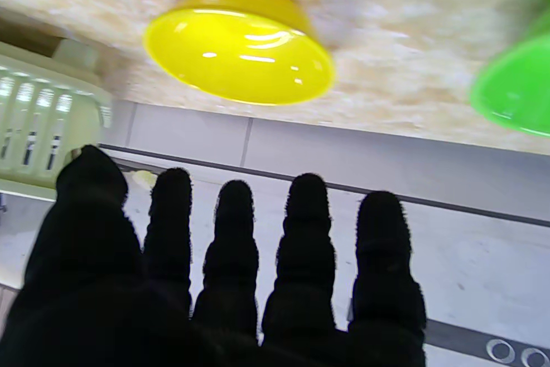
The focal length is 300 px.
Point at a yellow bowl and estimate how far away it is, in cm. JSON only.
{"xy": [232, 43], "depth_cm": 25.7}
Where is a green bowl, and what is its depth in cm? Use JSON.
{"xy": [543, 90], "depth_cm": 18.5}
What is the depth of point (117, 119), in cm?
60.9
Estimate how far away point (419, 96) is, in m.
0.316
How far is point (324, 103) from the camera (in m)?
0.388
